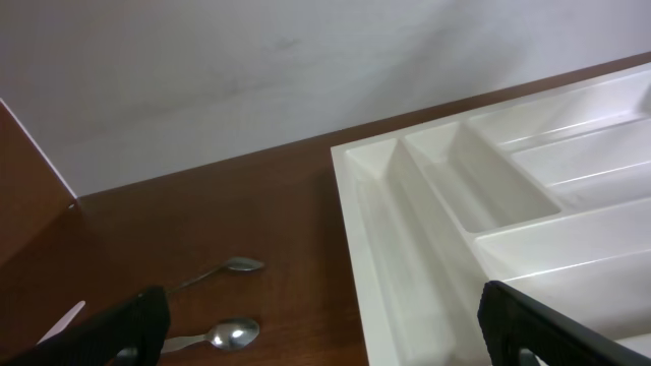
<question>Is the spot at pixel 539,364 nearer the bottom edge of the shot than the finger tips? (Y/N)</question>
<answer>Y.</answer>
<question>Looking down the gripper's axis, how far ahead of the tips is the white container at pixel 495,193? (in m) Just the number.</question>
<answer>0.243</answer>
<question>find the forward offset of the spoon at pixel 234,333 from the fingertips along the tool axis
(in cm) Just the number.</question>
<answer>12.5</answer>
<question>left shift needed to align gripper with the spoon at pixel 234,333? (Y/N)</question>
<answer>Y.</answer>
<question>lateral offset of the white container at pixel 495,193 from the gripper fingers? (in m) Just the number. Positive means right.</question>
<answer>0.182</answer>
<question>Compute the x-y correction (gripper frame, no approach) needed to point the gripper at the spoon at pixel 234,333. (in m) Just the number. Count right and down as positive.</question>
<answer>(-0.079, 0.167)</answer>
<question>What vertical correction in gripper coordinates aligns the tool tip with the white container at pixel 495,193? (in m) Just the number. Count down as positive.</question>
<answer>0.093</answer>
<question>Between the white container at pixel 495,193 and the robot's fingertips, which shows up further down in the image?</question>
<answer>The robot's fingertips.</answer>
